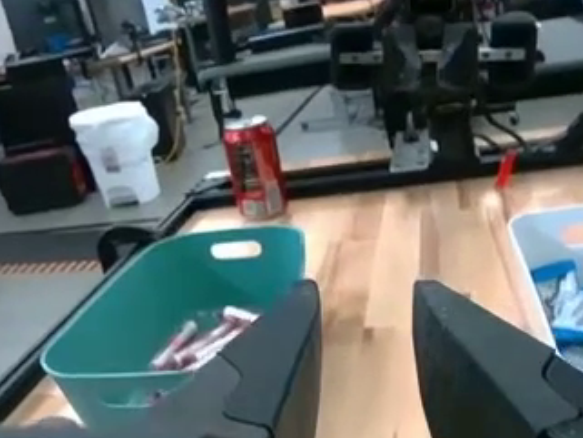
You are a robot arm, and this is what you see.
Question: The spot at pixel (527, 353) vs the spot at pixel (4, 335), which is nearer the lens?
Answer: the spot at pixel (527, 353)

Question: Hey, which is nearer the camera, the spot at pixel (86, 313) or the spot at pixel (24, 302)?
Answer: the spot at pixel (86, 313)

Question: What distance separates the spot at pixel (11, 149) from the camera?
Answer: approx. 4289 mm

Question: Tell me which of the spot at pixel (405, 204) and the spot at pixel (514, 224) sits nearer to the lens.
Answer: the spot at pixel (514, 224)

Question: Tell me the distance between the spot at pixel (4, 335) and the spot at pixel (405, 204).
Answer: approx. 2406 mm

